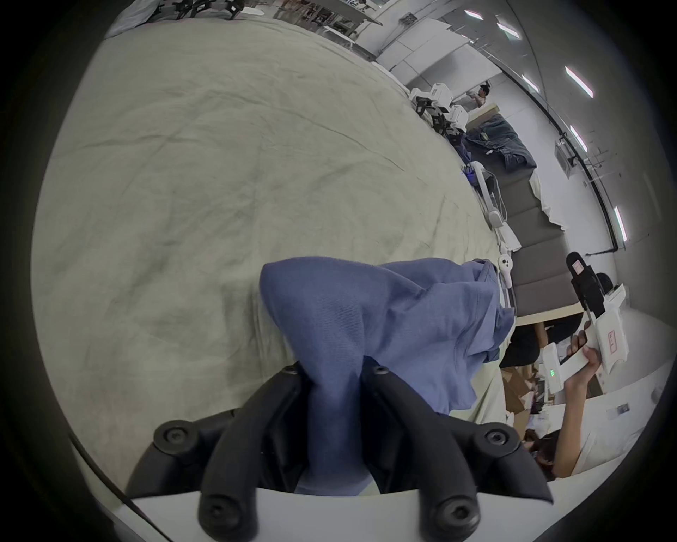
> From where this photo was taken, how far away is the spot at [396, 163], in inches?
Around 10.2 inches
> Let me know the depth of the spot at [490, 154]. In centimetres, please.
Around 70.7 centimetres
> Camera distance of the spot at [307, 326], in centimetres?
Around 9.0 centimetres
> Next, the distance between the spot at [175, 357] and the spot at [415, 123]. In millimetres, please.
Around 676 millimetres
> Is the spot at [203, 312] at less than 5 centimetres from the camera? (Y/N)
N
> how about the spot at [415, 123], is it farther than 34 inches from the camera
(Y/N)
N
